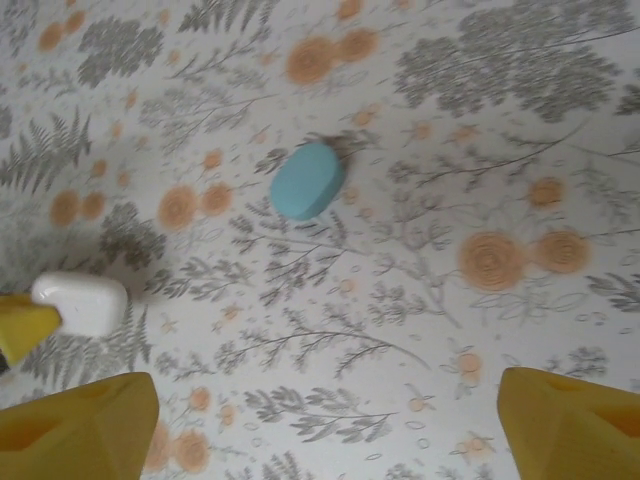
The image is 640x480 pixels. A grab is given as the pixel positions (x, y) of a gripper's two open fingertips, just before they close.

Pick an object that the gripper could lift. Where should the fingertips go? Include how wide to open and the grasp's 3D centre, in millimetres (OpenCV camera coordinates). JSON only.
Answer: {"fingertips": [[292, 229], [333, 146]], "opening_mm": 71, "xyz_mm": [-7, -39, 298]}

